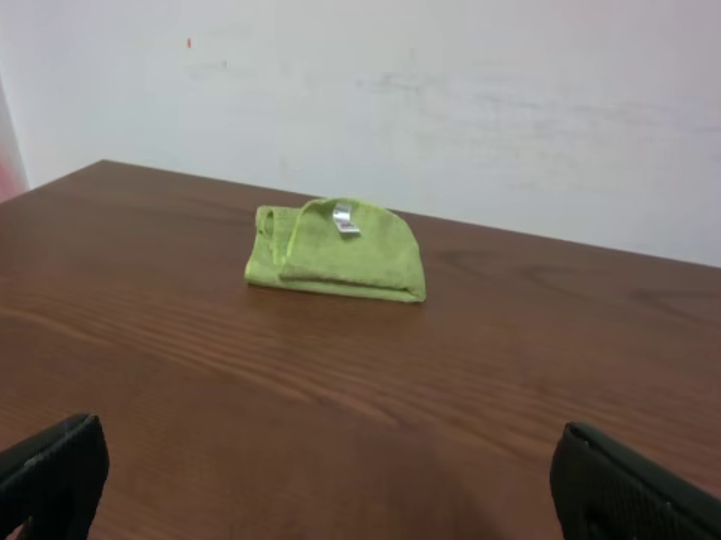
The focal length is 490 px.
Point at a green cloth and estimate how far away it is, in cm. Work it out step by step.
Location: (314, 260)
Endpoints: (256, 238), (417, 254)
Span in the image = √((417 - 256)² + (254 - 238)²) = 162 px
True span ≈ 15.9 cm
Distance from the camera = focal length · true span / span in the image = 490 · 15.9 / 162 = 48.1 cm
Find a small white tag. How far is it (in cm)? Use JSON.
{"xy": [341, 210], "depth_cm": 50.0}
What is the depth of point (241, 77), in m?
0.655
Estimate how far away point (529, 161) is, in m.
0.591
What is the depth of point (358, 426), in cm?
32.2
